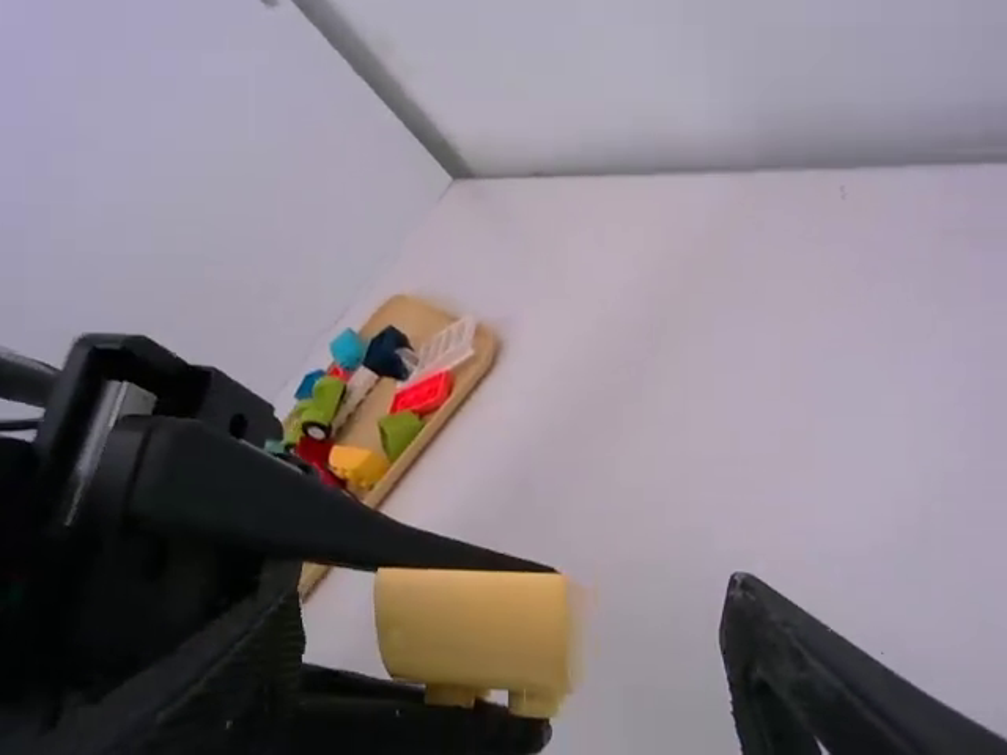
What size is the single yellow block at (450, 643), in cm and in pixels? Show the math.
Actual size: about 3.3 cm
Edges: (378, 642), (575, 646)
Size in the image = sqrt((575 - 378)^2 + (646 - 642)^2) = 197 px
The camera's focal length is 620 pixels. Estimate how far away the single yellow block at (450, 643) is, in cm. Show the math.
Distance from the camera = focal length * actual size / size in the image = 620 * 3.3 / 197 = 10.4 cm
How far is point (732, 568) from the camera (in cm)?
27.7
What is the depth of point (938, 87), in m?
0.329
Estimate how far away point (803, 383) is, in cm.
31.2
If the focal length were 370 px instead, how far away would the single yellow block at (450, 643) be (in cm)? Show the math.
Distance from the camera = focal length * actual size / size in the image = 370 * 3.3 / 197 = 6.2 cm
